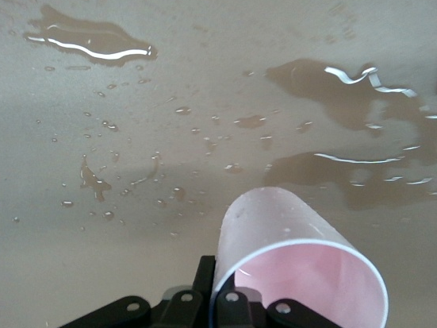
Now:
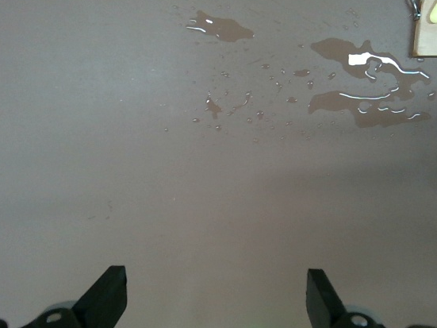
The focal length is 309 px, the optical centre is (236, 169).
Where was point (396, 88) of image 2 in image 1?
[416, 146]
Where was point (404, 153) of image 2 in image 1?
[423, 247]
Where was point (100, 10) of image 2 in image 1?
out of view
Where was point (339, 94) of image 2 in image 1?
[318, 157]
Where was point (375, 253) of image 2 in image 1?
out of view
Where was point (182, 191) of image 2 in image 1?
[58, 313]
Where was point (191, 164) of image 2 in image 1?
[68, 273]
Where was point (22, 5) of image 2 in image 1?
out of view
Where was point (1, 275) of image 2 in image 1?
out of view
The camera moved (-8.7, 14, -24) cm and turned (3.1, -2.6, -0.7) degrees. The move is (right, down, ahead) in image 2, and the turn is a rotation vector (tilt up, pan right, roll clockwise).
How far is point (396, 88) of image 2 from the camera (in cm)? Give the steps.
In image 1: (416, 146)
Lens distortion: small
Without the rotation = (416, 146) rotated by (-3.1, 2.6, 0.7) degrees = (435, 165)
Disparity in y = 165 - 88 = 77 px
Pixels from centre = 165 - 169 = -4 px
Depth = (focal length * move down - pixels from centre * move ahead) / disparity = (309 * 14 - (-4) * (-24)) / 77 = (4326 - 96) / 77 = 4230 / 77 = 54.9 cm
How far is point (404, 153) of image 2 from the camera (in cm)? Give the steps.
In image 1: (423, 247)
Lens distortion: small
Without the rotation = (423, 247) rotated by (-3.1, 2.6, 0.7) degrees = (445, 270)
Disparity in y = 270 - 153 = 117 px
Pixels from centre = 270 - 169 = 101 px
Depth = (focal length * move down - pixels from centre * move ahead) / disparity = (309 * 14 - 101 * (-24)) / 117 = (4326 - (-2424)) / 117 = 6750 / 117 = 57.7 cm
